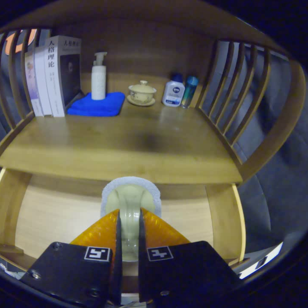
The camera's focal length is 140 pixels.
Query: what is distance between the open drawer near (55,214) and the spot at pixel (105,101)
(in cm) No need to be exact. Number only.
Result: 36
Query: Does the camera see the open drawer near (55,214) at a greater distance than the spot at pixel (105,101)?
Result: no
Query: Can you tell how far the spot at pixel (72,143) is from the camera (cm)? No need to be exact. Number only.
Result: 23
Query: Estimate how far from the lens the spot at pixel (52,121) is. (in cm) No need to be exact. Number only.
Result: 27
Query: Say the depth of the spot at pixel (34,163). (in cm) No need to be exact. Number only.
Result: 17
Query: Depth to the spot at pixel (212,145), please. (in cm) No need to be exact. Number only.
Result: 31
